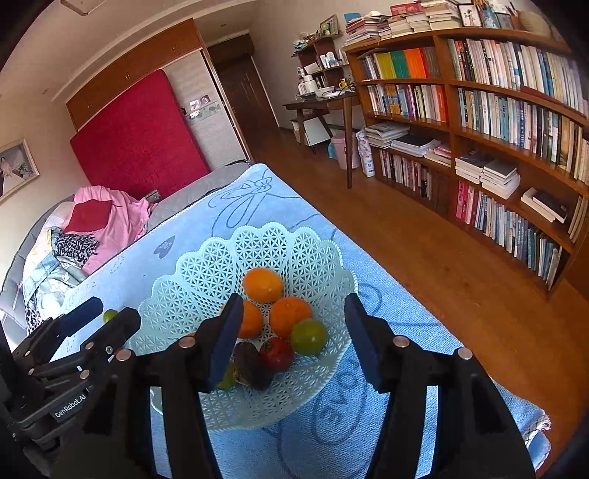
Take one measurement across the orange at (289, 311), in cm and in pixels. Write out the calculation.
Actual size ≈ 3.8 cm
Endpoints: (272, 329), (303, 299)
Size in pixels = √((303 − 272)² + (329 − 299)²) = 43 px
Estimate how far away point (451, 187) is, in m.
1.05
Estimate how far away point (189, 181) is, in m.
2.85
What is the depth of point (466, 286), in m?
0.82
